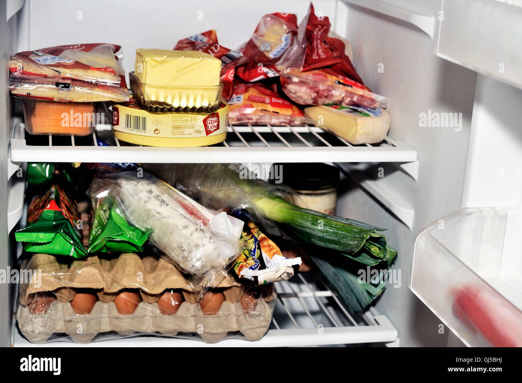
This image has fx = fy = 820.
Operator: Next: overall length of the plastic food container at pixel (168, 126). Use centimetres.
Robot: Lengthwise, the plastic food container at pixel (168, 126) comes in at around 13.3 centimetres.
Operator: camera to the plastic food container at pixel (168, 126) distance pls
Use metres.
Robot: The estimated depth of the plastic food container at pixel (168, 126) from the camera is 0.947 metres.
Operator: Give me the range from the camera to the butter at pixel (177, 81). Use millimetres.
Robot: The distance from the camera to the butter at pixel (177, 81) is 936 millimetres.
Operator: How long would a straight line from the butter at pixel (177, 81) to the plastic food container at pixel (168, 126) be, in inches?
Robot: The direct distance between the butter at pixel (177, 81) and the plastic food container at pixel (168, 126) works out to 2.1 inches.
